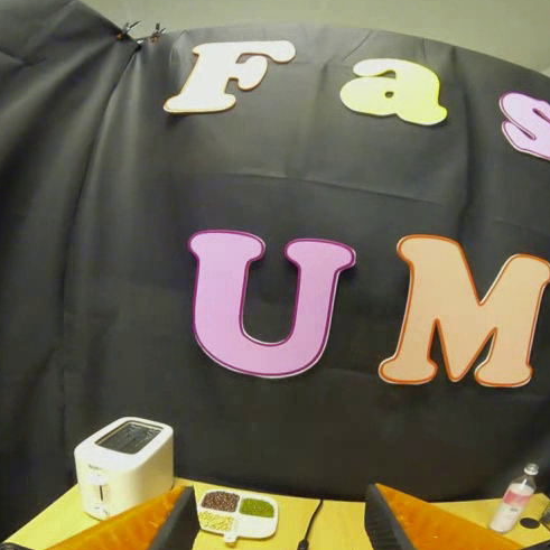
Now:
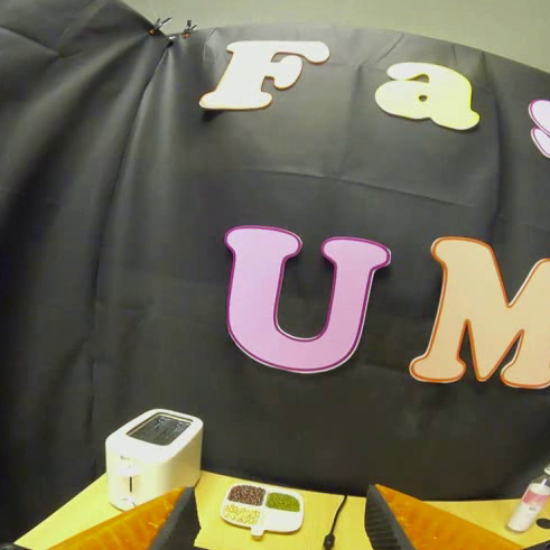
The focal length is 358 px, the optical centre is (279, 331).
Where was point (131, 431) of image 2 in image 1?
[100, 440]
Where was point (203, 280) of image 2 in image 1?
[169, 286]
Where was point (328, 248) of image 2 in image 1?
[292, 250]
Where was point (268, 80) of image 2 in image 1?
[232, 81]
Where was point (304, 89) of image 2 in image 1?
[268, 89]
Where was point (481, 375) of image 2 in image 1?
[453, 375]
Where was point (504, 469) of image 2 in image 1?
[483, 470]
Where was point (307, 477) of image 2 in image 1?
[280, 483]
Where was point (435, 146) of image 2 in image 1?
[401, 142]
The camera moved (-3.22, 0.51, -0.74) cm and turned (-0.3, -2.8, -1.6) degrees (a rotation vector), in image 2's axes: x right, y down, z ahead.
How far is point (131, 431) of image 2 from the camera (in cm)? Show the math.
Match in image 1: (100, 440)
Lens distortion: too large to triangulate
Depth by eye ≈ 56.6 cm
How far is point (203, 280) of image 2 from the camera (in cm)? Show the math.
Match in image 1: (169, 286)
Lens distortion: too large to triangulate
Depth by eye ≈ 69.4 cm
